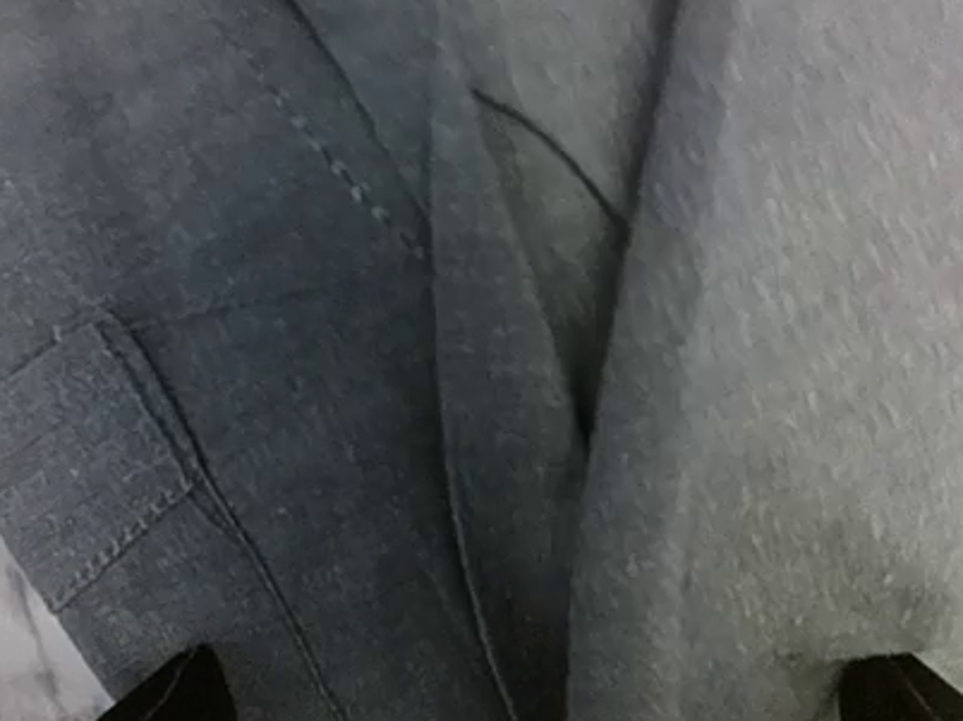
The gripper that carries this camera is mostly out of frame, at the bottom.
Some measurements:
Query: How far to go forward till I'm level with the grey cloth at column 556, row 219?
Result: Roughly 28mm ahead of the tips.
